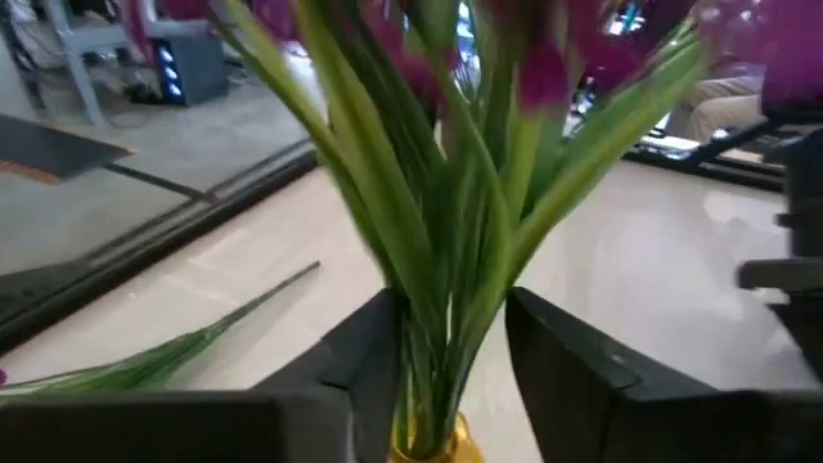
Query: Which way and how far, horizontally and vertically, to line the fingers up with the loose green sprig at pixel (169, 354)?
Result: left: 187 mm and down: 126 mm
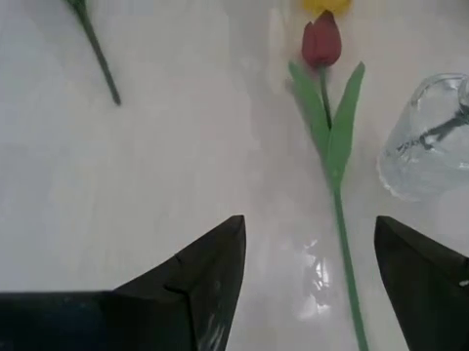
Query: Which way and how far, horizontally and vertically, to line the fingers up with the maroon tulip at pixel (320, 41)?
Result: right: 22 mm and up: 70 mm
